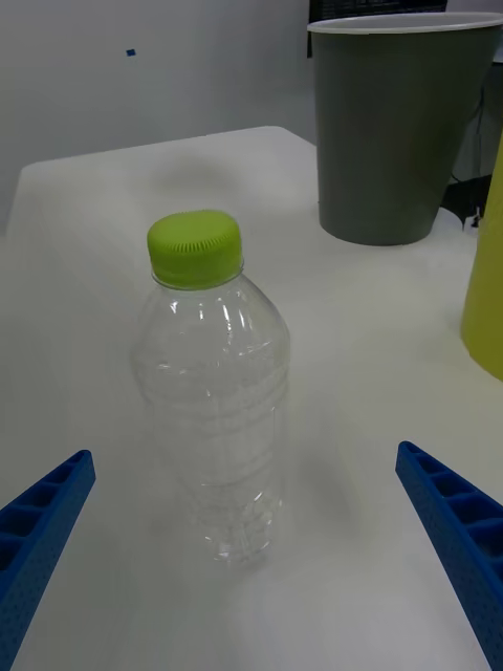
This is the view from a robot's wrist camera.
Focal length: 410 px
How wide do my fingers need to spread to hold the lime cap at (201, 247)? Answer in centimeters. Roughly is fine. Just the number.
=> 3
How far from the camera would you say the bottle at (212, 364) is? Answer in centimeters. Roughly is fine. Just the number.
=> 14
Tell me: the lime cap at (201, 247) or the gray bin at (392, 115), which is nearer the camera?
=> lime cap
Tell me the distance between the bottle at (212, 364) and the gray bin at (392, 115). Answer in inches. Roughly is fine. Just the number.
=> 16
